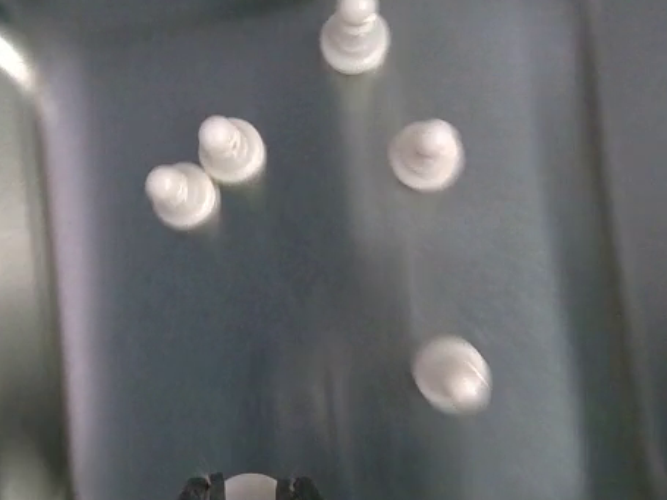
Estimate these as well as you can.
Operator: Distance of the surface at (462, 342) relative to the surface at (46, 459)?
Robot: 113 millimeters or so.
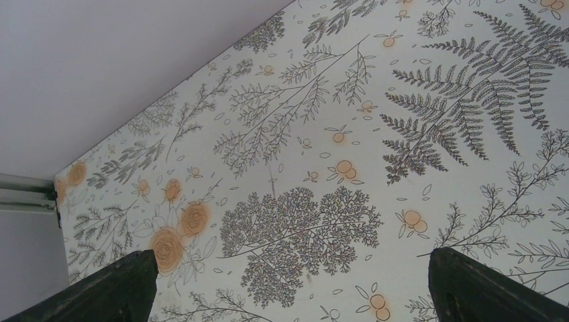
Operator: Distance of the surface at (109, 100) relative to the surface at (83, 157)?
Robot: 85 millimeters or so.
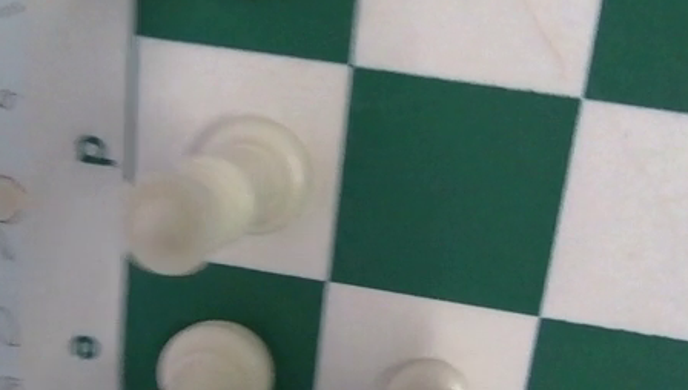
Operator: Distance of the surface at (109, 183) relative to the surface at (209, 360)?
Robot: 36 millimeters or so.
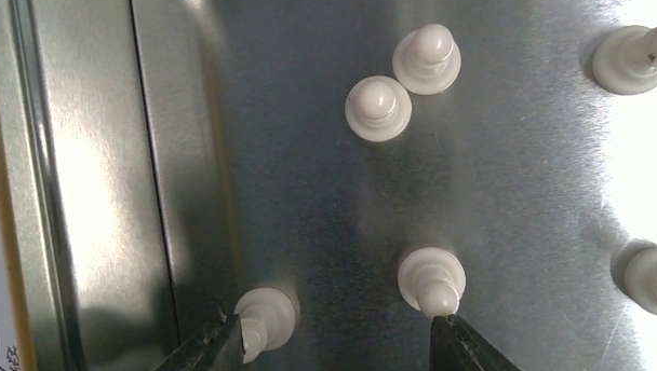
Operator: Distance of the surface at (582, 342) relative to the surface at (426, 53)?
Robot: 79 millimeters or so.
